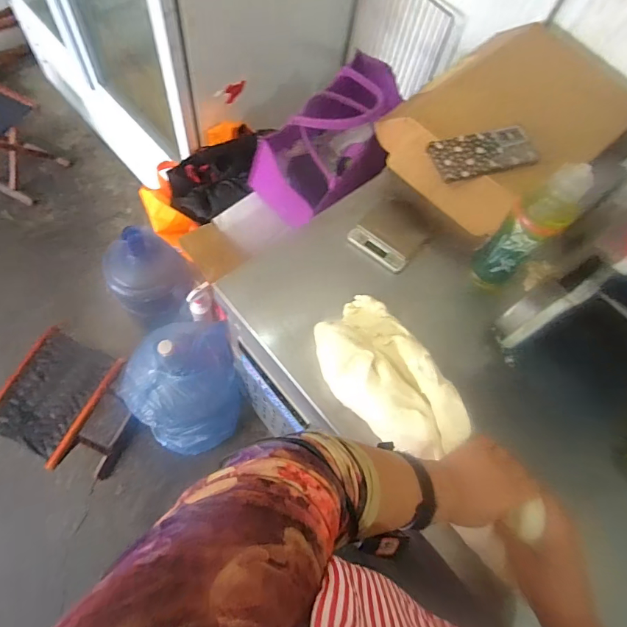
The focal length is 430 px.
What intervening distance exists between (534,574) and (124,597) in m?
0.454

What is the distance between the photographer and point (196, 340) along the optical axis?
1.009 metres

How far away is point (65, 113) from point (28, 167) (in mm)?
320

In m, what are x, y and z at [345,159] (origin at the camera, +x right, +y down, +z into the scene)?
(0.057, -0.294, 0.831)

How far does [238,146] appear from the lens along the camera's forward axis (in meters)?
1.053

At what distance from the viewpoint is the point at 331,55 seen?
49.23 inches

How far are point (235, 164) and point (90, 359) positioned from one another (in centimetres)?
64.4

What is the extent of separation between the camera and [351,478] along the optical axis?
34.7 centimetres

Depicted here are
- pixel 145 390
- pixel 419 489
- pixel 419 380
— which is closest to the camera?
pixel 419 489

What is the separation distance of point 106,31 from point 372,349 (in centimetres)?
133.2

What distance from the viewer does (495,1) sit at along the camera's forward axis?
2.984 feet

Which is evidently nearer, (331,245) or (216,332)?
(331,245)

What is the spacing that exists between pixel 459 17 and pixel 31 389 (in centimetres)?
135.9

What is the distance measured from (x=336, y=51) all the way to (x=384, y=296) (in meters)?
0.892

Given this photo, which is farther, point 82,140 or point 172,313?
point 82,140

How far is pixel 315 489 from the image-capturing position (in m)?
0.295

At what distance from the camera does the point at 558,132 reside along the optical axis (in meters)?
0.821

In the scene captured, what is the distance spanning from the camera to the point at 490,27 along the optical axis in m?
0.939

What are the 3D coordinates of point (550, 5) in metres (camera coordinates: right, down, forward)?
(0.435, -0.573, 0.850)

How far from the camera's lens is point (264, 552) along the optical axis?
20.7 centimetres

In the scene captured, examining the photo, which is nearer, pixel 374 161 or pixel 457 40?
pixel 374 161

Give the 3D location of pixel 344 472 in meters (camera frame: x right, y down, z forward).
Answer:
(0.023, 0.128, 0.343)

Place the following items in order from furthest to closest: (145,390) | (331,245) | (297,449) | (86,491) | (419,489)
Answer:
(86,491)
(145,390)
(331,245)
(419,489)
(297,449)
